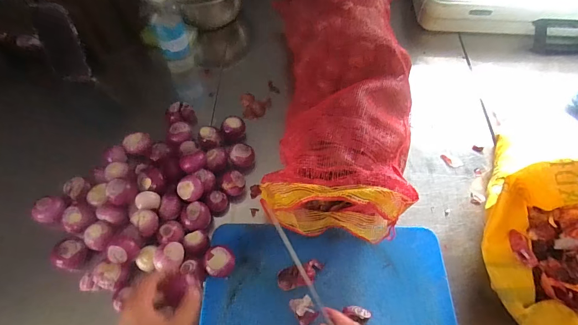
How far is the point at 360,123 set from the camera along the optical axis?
0.558 meters

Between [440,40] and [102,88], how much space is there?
0.867m

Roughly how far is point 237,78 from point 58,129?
450 mm

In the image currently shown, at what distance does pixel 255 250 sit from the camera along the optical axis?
572 millimetres

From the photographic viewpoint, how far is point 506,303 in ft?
1.482

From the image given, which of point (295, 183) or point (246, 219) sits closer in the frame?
point (295, 183)

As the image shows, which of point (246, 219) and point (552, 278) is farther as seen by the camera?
point (246, 219)

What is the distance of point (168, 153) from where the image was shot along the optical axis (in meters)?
0.669

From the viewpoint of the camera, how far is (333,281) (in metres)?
0.556

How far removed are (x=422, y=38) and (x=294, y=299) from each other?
742 millimetres

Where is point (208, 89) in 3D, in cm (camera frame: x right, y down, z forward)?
(-20.3, -18.6, 86.0)

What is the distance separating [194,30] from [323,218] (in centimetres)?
58.5

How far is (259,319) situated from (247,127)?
386mm

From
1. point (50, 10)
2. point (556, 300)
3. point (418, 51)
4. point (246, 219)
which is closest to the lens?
point (556, 300)

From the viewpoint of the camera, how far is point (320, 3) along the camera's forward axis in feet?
2.231

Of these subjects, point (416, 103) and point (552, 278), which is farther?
point (416, 103)

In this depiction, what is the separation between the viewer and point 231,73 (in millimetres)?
931

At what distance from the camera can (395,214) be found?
50.8 centimetres

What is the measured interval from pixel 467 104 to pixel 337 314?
588 millimetres

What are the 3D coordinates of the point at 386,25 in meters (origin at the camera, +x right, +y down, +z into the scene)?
(0.214, -0.302, 0.747)

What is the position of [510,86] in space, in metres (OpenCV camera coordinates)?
(0.521, -0.179, 0.797)

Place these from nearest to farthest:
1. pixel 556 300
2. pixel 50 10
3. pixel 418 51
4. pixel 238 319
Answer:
1. pixel 556 300
2. pixel 238 319
3. pixel 50 10
4. pixel 418 51

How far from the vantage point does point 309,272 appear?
0.541 m
